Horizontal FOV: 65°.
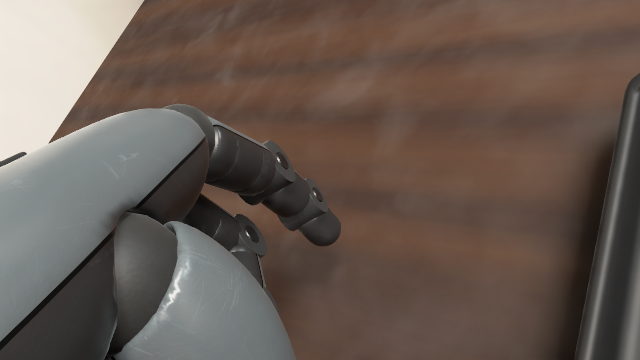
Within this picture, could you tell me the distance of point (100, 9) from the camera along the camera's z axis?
33.49 inches

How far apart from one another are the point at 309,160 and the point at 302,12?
15.0 cm

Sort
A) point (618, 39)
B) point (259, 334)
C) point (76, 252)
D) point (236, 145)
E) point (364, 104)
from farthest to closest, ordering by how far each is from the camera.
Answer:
1. point (364, 104)
2. point (618, 39)
3. point (236, 145)
4. point (259, 334)
5. point (76, 252)

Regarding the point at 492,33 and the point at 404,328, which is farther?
the point at 492,33

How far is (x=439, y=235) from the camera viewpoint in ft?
0.702

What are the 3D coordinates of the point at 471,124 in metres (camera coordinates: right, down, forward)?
(0.071, -0.026, 0.235)

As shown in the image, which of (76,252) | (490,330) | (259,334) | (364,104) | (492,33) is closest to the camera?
(76,252)

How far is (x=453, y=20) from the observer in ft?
0.921

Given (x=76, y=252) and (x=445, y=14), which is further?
(x=445, y=14)

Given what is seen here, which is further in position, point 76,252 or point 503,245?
point 503,245

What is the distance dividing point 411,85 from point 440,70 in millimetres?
17

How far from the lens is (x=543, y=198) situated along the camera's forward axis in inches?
7.73

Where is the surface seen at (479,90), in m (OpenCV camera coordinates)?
(0.077, -0.043, 0.243)

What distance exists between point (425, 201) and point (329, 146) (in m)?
0.076

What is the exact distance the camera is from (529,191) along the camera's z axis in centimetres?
20.1

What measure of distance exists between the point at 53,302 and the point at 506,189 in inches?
7.14

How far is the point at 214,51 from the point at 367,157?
0.753 feet

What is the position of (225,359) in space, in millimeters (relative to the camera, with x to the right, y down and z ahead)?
(-16, 30, 86)

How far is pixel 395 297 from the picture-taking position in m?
0.210

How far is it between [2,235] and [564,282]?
0.170m

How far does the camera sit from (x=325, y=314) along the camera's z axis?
0.226 metres

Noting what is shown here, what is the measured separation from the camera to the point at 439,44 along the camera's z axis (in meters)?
0.277

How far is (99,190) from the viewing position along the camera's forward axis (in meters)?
0.083
